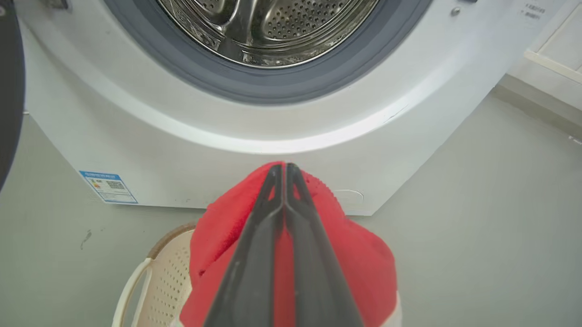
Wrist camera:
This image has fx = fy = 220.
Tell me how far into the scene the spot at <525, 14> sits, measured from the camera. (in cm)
around 21.3 centimeters
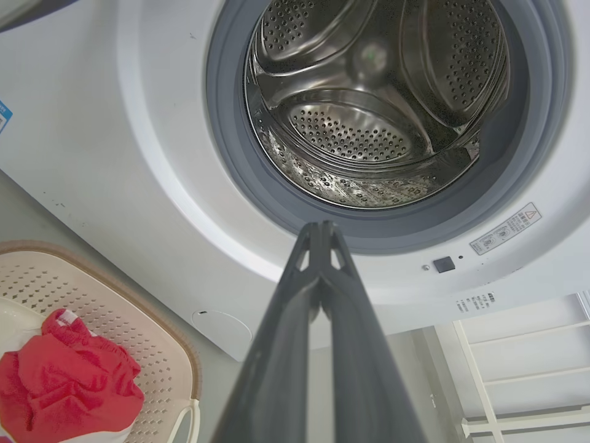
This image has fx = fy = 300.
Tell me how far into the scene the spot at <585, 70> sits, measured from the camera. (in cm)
around 21.9 centimeters
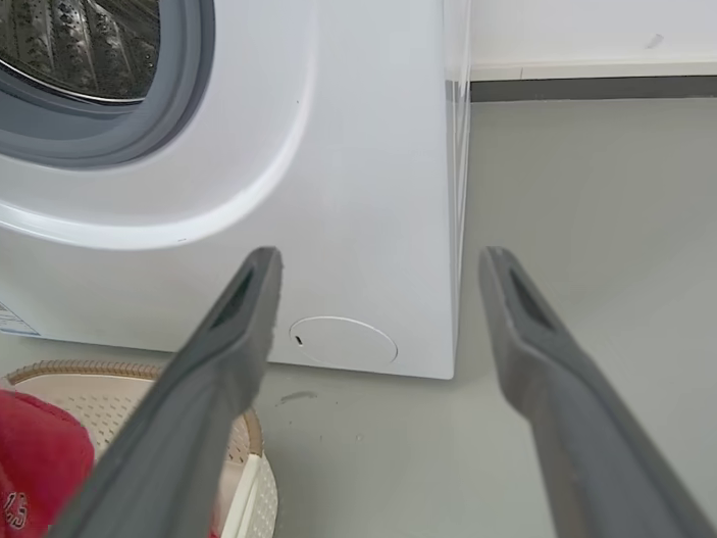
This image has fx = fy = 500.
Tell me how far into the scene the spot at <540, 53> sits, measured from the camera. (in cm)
around 83.8 centimeters
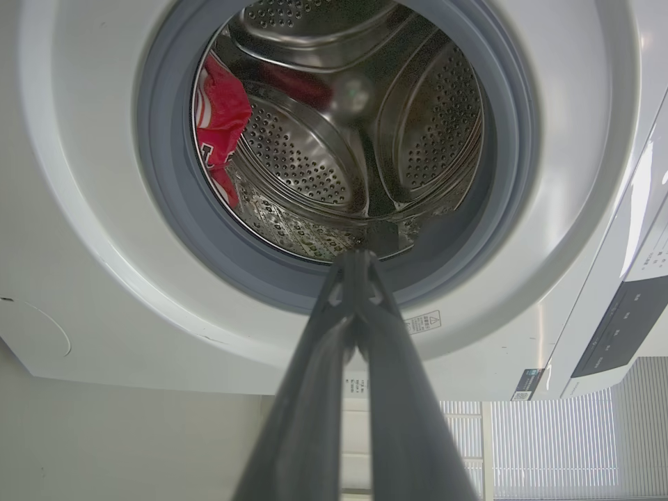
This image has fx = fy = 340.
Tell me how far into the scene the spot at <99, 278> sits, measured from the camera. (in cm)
around 38.1 centimeters
